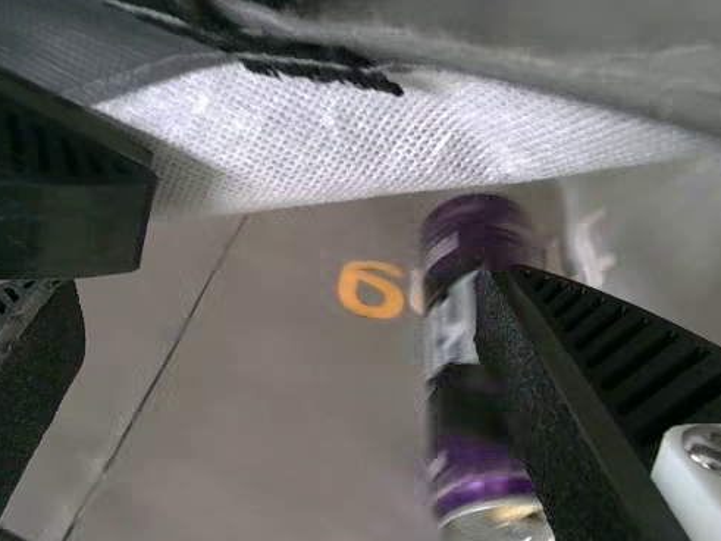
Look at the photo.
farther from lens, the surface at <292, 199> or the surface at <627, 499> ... The surface at <292, 199>
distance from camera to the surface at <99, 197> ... 9.2 cm
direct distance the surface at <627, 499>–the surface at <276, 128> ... 7.4 cm
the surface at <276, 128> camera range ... 9.9 cm
